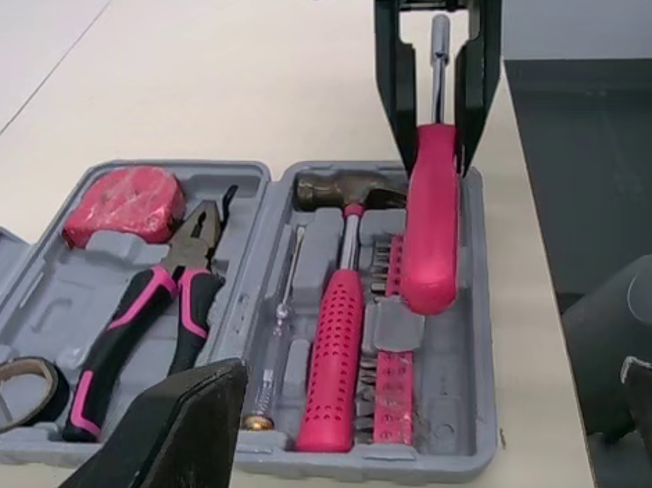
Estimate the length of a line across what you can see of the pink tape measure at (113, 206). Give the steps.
True size ≈ 6.4 cm
Endpoints: (74, 208), (185, 204)
Size in the image = √((185 − 74)² + (208 − 204)²) = 111 px
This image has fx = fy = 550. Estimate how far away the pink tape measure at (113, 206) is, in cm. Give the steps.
Depth = focal length × true size / size in the image = 550 × 6.4 / 111 = 31.7 cm
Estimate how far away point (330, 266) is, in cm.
29.3
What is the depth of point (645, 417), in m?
0.10
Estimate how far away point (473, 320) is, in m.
0.26
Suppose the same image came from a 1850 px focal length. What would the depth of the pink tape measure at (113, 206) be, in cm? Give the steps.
Depth = focal length × true size / size in the image = 1850 × 6.4 / 111 = 106.7 cm
